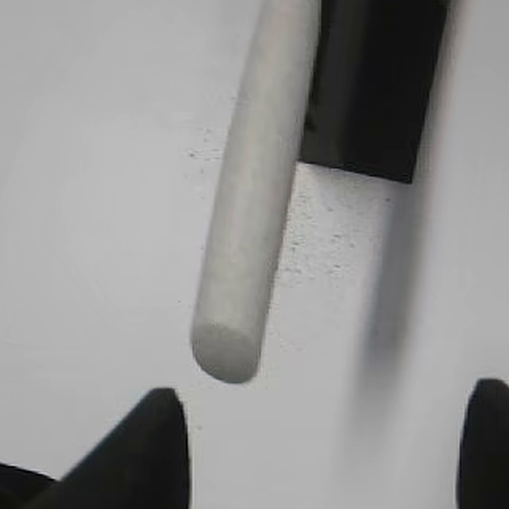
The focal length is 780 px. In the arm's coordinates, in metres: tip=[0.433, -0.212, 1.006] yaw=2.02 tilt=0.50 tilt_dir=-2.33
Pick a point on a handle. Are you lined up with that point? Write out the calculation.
Handle: pixel (264, 134)
Where the gripper would land: (412, 360)
Error right in the image ≈ -0.028 m
Error up in the image ≈ 0.066 m
Image right, in the arm's axes = (cos(yaw), sin(yaw)) = (cos(2.02), sin(2.02)) = (-0.434, 0.901)
Image up, in the arm's axes = (-sin(yaw), cos(yaw)) = (-0.901, -0.434)
Move = error right × image right + error up × image up = -0.028 × (-0.434, 0.901) + 0.066 × (-0.901, -0.434) = (-0.047, -0.054) m
Goal = tip + move = (0.433, -0.212) + (-0.047, -0.054) = (0.386, -0.266) m
Distance to move = √((-0.047)² + (-0.054)²) = 0.072 m
Lined up (within 0.02 m)? 0.072 ≥ 0.02, so no
